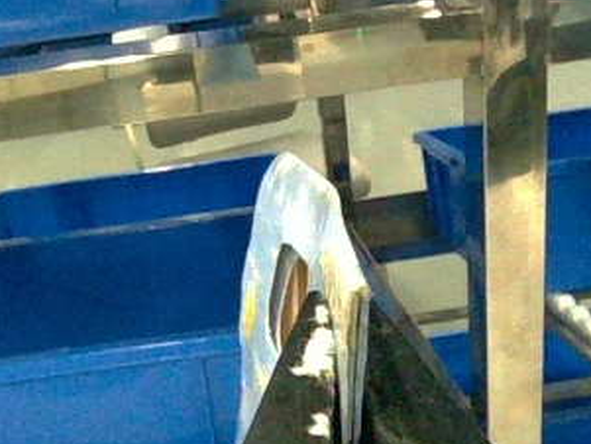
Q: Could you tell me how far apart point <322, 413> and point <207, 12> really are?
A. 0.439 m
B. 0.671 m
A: B.
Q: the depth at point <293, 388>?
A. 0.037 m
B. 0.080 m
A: B.
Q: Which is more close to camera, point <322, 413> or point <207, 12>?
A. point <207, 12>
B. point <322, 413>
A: B.
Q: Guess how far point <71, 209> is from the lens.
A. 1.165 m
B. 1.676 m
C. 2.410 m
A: A.
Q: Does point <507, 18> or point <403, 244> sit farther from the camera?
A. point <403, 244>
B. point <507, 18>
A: A.
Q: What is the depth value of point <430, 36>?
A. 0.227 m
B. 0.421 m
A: B.
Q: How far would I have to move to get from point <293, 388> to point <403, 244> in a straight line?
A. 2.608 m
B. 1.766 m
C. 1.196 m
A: C.
